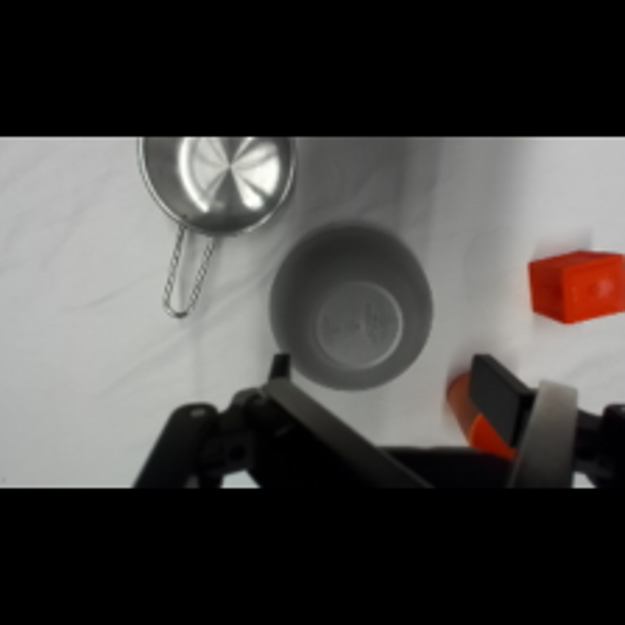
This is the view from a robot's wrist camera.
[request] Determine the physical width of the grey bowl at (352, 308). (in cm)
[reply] 15.9
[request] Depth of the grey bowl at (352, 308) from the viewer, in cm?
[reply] 31.6
